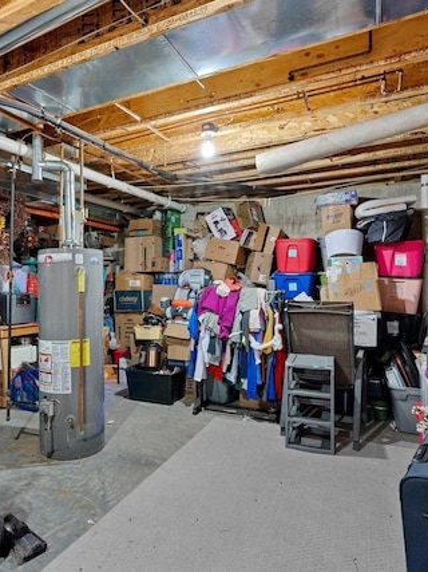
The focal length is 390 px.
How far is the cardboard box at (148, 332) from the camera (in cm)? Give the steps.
Edges: (134, 332), (162, 333)
Physical size ≈ 39.0 cm
Size in pixels = √((162 - 134)² + (333 - 332)²) = 28 px
Distance = focal length · physical size / size in pixels = 390 · 39.0 / 28 = 543.2 cm
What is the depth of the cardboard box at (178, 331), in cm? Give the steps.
Edges: (163, 331), (190, 336)
Physical size ≈ 32.5 cm
Size in pixels = √((190 - 163)² + (336 - 331)²) = 27 px
Distance = focal length · physical size / size in pixels = 390 · 32.5 / 27 = 469.4 cm
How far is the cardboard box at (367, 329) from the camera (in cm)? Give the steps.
Edges: (367, 311), (367, 348)
Physical size ≈ 35.6 cm
Size in pixels = 348 - 311 = 37 px
Distance = focal length · physical size / size in pixels = 390 · 35.6 / 37 = 375.2 cm
